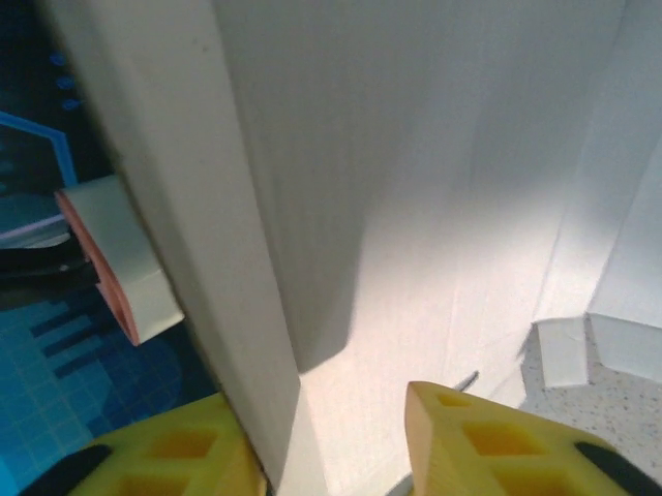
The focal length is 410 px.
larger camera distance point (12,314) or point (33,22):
Point (12,314)
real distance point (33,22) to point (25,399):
57.1 cm
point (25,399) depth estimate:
65.5 cm
